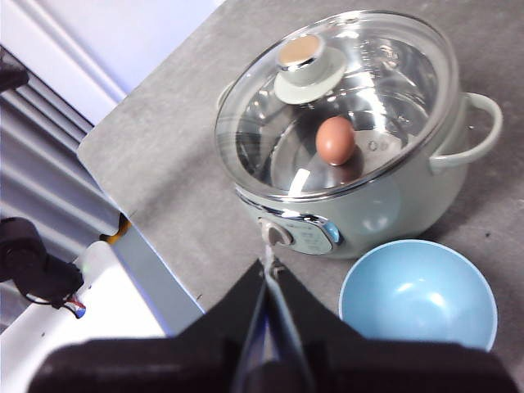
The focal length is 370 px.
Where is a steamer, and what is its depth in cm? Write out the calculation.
Position in the image: (385, 205)
Edges: (248, 211), (456, 59)
Apparent size = sqrt((456 - 248)^2 + (211 - 59)^2) = 258 px
Real size: about 22.8 cm
Depth = focal length * real size / apparent size = 370 * 22.8 / 258 = 32.7 cm
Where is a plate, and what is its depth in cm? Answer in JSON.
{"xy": [417, 296], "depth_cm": 34.2}
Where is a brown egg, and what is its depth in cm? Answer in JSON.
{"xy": [335, 141], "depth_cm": 38.1}
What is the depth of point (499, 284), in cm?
33.1
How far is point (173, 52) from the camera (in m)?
0.865
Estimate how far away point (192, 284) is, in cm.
47.8
